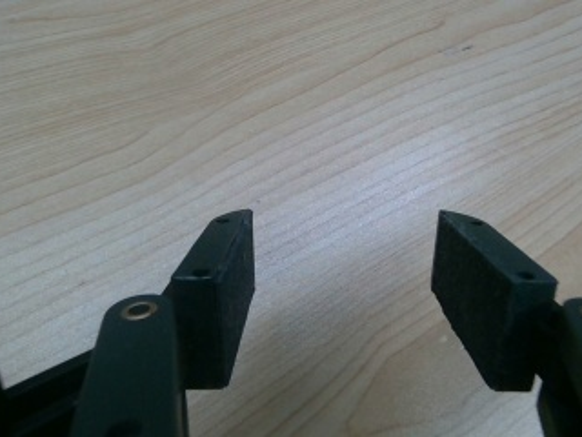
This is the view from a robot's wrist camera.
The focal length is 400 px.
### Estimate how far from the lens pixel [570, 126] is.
It's about 6.6 inches away.

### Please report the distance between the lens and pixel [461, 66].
About 7.3 inches.

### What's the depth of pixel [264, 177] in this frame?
Depth: 6.0 inches.

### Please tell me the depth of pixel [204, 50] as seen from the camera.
7.3 inches, roughly.

